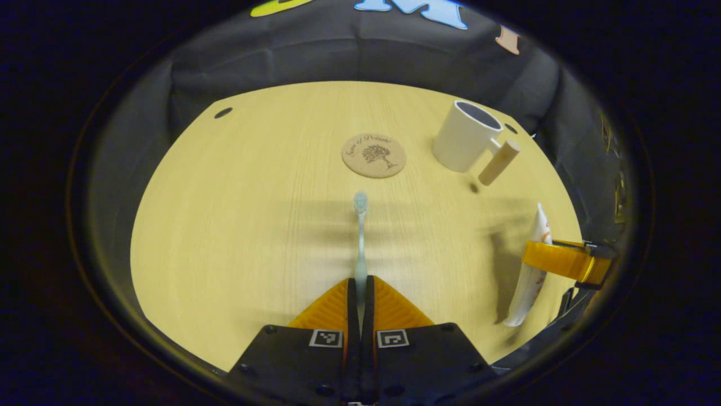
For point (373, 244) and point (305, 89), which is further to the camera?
point (305, 89)

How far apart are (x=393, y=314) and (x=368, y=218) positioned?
5.64 inches

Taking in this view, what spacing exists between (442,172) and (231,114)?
0.544 meters

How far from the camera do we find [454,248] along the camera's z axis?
0.205m

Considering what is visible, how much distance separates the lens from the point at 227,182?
231 millimetres

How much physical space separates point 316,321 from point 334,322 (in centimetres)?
1.0

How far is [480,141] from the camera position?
19.2cm

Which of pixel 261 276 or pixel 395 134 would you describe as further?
pixel 395 134

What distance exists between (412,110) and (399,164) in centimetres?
22.6

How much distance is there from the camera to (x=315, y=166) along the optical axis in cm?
25.4

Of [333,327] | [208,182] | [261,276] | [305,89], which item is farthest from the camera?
[305,89]

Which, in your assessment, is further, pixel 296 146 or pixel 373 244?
pixel 296 146

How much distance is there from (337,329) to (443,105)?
59.4 centimetres

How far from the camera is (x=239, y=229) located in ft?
0.650

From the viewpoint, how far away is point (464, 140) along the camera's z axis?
0.206 meters

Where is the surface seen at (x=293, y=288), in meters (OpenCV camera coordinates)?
(-0.074, 0.101, 0.170)

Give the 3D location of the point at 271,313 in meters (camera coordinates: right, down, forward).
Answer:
(-0.099, 0.134, 0.152)

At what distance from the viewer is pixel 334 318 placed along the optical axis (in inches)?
3.29

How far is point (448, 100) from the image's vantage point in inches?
17.49

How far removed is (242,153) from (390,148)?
26.3cm

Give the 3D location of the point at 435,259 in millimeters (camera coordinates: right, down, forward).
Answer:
(91, 70, 197)

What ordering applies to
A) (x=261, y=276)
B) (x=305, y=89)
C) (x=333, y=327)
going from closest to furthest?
(x=333, y=327) → (x=261, y=276) → (x=305, y=89)

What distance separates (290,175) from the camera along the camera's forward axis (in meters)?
0.244
